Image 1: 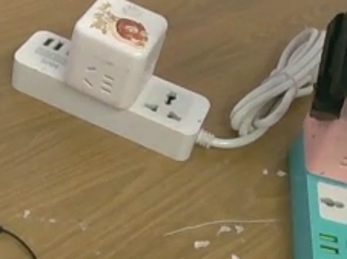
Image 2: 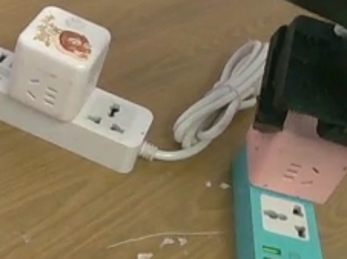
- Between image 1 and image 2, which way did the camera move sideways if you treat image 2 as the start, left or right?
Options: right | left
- left
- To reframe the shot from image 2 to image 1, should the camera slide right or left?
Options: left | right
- left
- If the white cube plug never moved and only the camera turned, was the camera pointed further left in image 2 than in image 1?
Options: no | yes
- no
